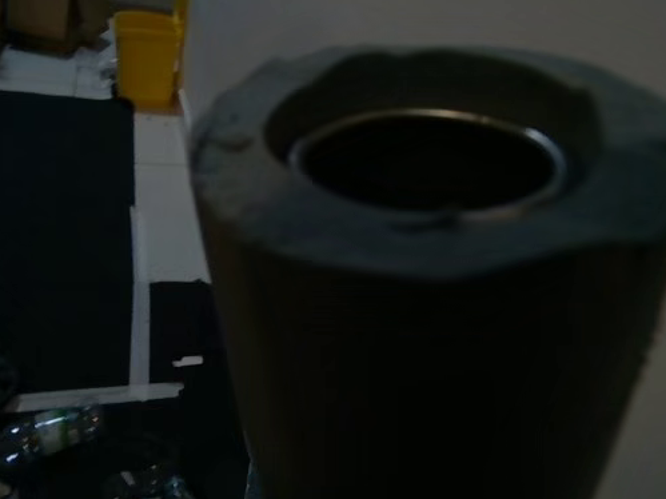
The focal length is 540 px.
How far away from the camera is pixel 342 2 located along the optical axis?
581mm

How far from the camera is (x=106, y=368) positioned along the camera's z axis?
2.862 ft

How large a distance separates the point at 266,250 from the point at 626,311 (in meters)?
0.058

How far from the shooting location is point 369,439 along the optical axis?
7.9 cm

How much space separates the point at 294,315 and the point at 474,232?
28 millimetres

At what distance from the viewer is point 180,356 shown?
3.047ft

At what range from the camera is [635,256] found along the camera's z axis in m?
0.083

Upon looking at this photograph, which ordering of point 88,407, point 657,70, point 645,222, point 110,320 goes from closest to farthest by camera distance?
point 645,222, point 657,70, point 88,407, point 110,320

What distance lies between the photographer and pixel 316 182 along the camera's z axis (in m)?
0.103

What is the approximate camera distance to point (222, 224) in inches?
3.04

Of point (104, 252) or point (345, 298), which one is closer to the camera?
point (345, 298)

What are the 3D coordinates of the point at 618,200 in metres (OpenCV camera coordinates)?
(0.047, -0.008, 0.091)

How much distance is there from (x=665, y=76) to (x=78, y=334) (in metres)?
0.913

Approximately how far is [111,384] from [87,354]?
0.078m

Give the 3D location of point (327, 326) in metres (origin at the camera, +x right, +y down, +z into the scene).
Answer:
(-0.001, 0.010, 0.071)

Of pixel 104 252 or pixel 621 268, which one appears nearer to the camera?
pixel 621 268

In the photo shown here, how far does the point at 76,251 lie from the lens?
107.6 centimetres

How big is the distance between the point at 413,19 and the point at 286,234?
434 millimetres

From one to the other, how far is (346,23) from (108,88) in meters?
1.403

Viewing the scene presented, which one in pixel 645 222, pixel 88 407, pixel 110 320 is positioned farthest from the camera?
pixel 110 320

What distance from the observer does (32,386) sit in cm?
81.6

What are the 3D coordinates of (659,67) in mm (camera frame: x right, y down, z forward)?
(154, -86, 259)
